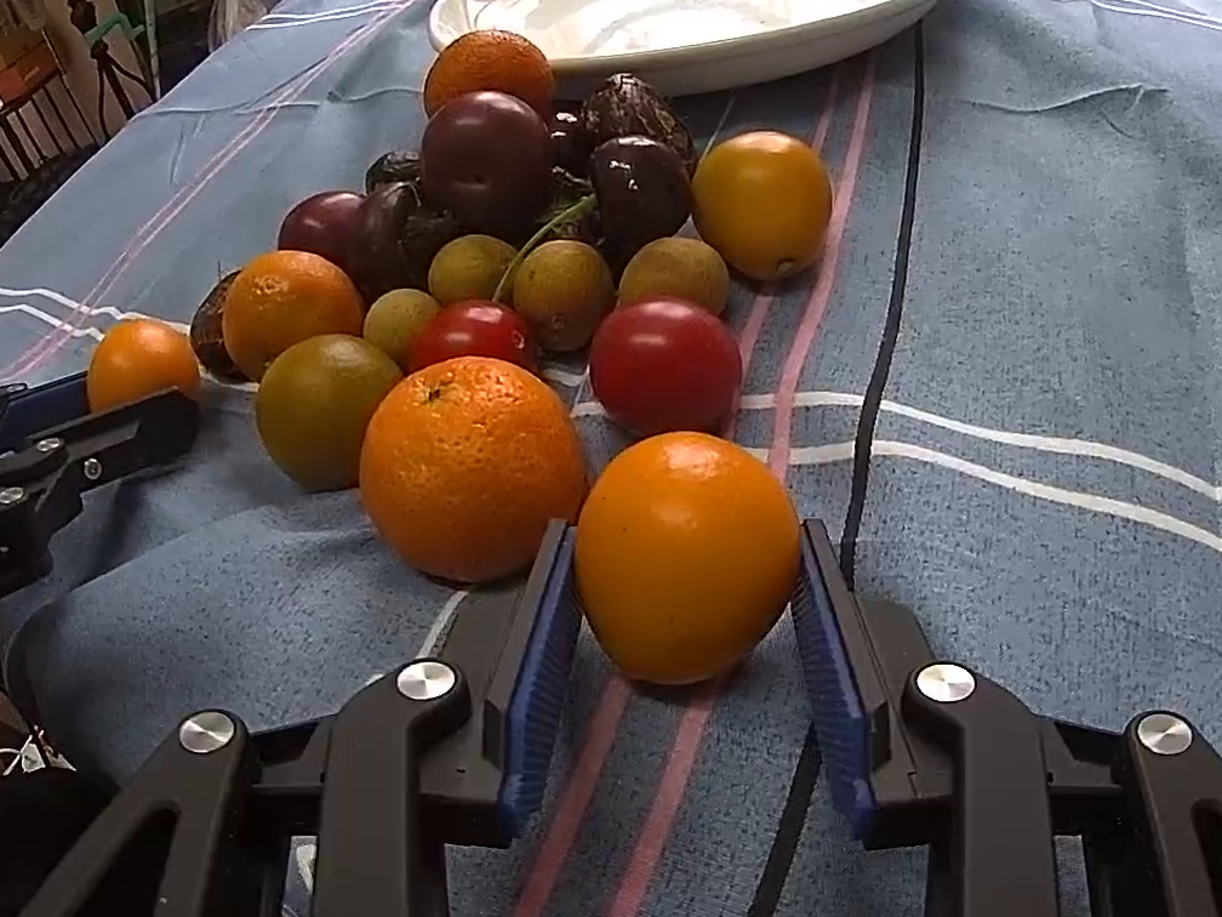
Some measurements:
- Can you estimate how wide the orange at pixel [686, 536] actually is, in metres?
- Approximately 0.033 m.
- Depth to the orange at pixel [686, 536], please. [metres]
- I'd estimate 0.101 m.
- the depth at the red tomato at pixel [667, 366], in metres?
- I'd say 0.153 m.
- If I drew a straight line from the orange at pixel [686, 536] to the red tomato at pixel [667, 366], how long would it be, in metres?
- Around 0.056 m.
